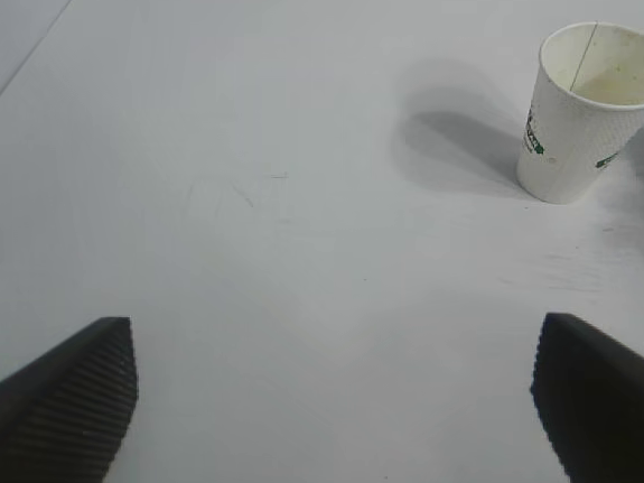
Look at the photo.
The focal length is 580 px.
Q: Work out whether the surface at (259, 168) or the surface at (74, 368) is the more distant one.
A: the surface at (259, 168)
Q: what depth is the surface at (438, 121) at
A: 51.0 cm
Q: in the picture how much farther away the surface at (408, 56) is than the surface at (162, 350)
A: 16.5 cm
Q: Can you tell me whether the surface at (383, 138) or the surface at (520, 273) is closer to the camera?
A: the surface at (520, 273)
